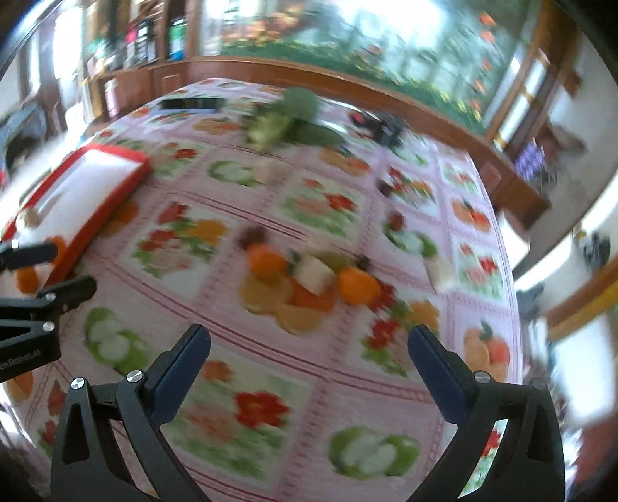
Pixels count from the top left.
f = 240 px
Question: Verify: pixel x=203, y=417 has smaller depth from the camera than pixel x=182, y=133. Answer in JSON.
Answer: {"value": true}

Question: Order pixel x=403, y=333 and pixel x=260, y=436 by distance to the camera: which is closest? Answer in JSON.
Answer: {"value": "pixel x=260, y=436"}

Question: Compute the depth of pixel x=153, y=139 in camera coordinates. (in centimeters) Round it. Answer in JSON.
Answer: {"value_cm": 31}

